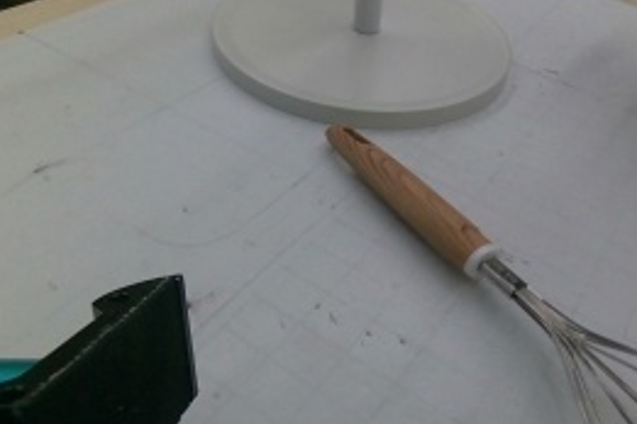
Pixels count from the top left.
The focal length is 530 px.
Prompt: A person faces the camera. To push the whisk toward the handle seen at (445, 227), which way should they slide it, their left or right?
Response: Right.

Prompt: Does moving the handle leftward, as the camera sees it, eat into the gap between it and the whisk?
Response: No.

